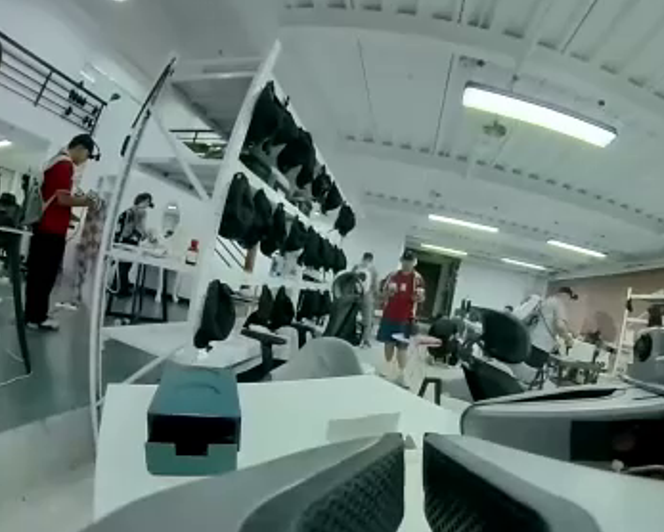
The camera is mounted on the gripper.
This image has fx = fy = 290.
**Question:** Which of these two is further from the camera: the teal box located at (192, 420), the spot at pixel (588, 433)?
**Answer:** The teal box located at (192, 420).

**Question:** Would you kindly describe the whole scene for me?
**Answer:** This is a bright indoor workspace with white walls and several people standing or working at tables. A white shelving unit holds rows of black items, and a white table in the foreground has a teal box on it. The dark-padded jaws of a gripper are visible at the bottom.

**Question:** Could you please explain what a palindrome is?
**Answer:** A palindrome is a word or phrase that reads the same forwards and backwards, such as "level".

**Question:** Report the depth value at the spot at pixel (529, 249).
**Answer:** 3.85 m.

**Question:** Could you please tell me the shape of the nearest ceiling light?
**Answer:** Long and rectangular

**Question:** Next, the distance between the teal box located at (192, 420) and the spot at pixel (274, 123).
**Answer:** 1.13 m.

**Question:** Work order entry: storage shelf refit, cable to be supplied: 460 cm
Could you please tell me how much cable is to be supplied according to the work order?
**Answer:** The work order calls for 460 cm of cable.

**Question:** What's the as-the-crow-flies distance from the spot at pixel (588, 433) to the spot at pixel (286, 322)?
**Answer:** 1.70 m.

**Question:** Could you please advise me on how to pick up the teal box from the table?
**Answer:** Grip it gently by its opposite sides and lift it straight up, keeping it level in case there is something inside.

